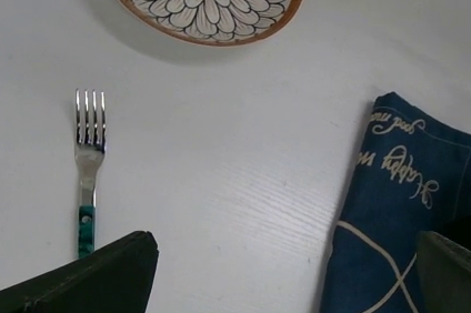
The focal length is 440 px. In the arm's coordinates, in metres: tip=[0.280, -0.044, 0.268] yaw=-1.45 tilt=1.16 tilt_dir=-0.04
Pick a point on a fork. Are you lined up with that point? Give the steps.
Fork: at (90, 150)
Going straight down, the gripper lands at: (194, 277)
Offset right in the picture ≈ -0.095 m
Offset up in the picture ≈ 0.107 m
Picture right, in the arm's axes = (cos(yaw), sin(yaw)) = (cos(-1.45), sin(-1.45)) = (0.121, -0.993)
Picture up, in the arm's axes = (-sin(yaw), cos(yaw)) = (0.993, 0.121)
Move = offset right × picture right + offset up × picture up = -0.095 × (0.121, -0.993) + 0.107 × (0.993, 0.121) = (0.095, 0.107) m
Target = tip + move = (0.280, -0.044) + (0.095, 0.107) = (0.375, 0.063) m
Length of the move = √(0.095² + 0.107²) = 0.143 m
Lined up (within 0.02 m)? 0.143 ≥ 0.02, so no
